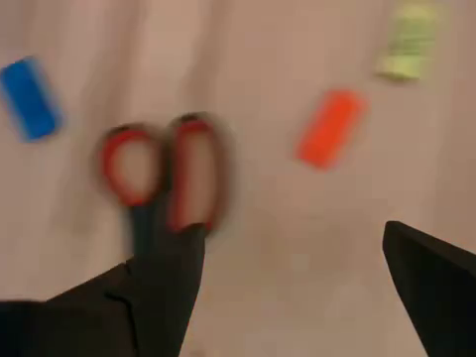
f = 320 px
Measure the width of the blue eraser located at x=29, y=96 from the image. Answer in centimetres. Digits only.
2.4
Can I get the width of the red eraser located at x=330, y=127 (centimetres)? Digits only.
2.4
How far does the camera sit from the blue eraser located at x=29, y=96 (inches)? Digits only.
7.4
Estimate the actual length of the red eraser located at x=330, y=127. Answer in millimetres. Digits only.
50
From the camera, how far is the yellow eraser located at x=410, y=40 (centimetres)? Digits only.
19.1
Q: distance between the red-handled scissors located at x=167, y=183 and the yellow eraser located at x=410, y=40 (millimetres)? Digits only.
168
